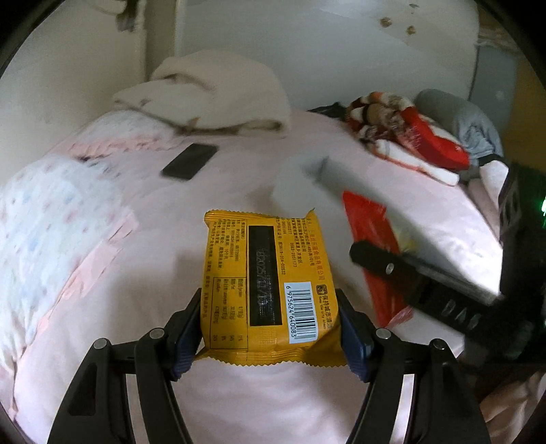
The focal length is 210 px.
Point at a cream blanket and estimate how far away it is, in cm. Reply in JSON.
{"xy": [207, 88], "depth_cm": 52.3}
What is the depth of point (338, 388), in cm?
18.3
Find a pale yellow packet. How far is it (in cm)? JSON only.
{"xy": [270, 302], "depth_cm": 9.3}
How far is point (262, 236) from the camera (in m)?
0.116
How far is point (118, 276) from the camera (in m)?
0.240
